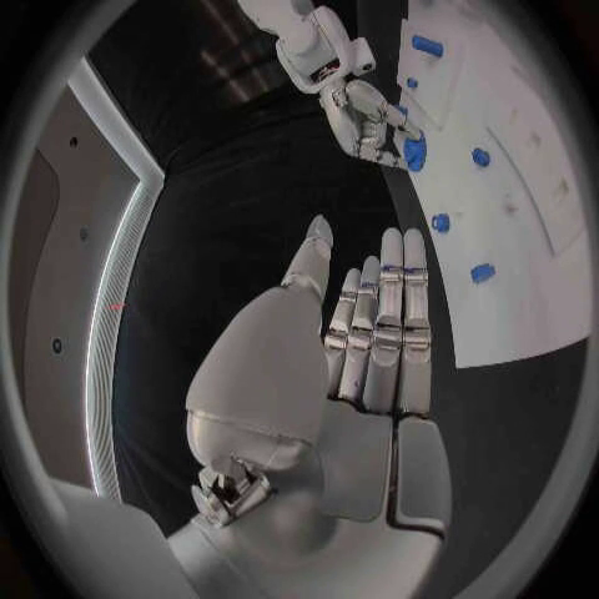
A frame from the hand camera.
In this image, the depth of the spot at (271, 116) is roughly 956 mm.
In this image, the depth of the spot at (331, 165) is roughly 762 mm.
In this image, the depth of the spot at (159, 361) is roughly 597 mm.
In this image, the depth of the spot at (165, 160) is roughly 1075 mm.
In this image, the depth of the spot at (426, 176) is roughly 195 mm.
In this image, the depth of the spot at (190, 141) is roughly 1088 mm.
